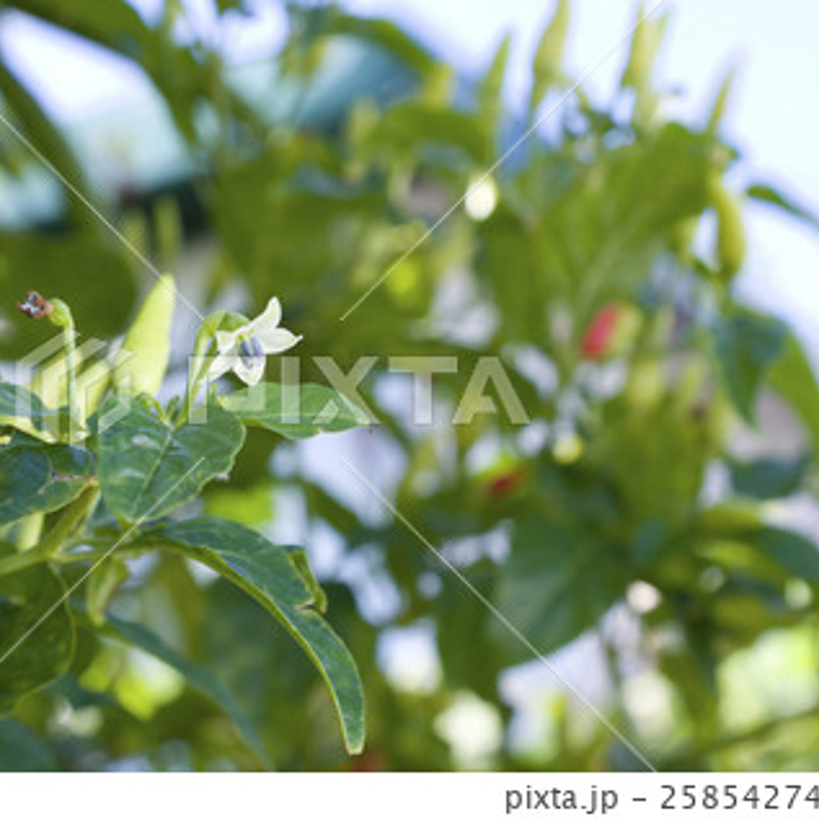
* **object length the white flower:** 2 cm.
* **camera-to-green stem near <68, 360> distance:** 34 cm.
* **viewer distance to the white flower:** 35 cm.
